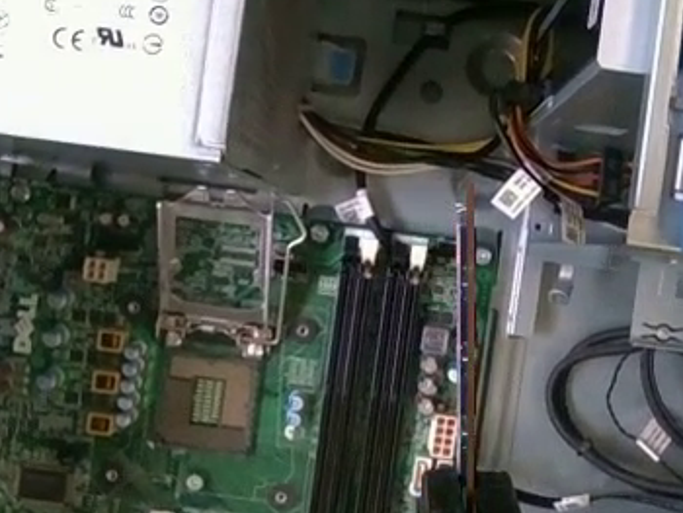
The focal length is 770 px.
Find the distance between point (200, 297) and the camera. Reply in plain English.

Its depth is about 34.5 cm.

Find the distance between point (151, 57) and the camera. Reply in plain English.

Its depth is about 20.2 cm.

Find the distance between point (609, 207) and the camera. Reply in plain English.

Its depth is about 31.7 cm.

